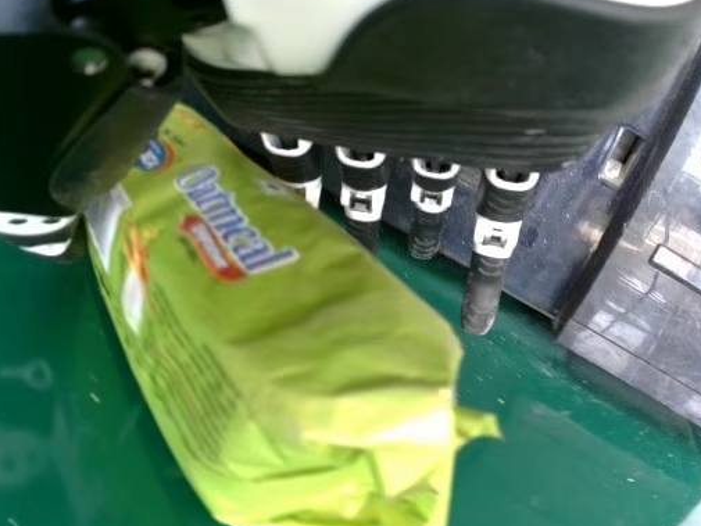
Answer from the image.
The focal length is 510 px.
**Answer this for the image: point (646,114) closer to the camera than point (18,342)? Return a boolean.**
false

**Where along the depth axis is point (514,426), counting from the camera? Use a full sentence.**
Point (514,426) appears at a camera distance of 151 mm.

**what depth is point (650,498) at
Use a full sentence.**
In camera coordinates, point (650,498) has a depth of 136 mm.

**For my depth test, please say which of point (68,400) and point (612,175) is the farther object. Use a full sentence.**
Of the two, point (68,400) and point (612,175), the farther is point (612,175).

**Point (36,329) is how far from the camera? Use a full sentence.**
Point (36,329) has a depth from the camera of 110 mm.

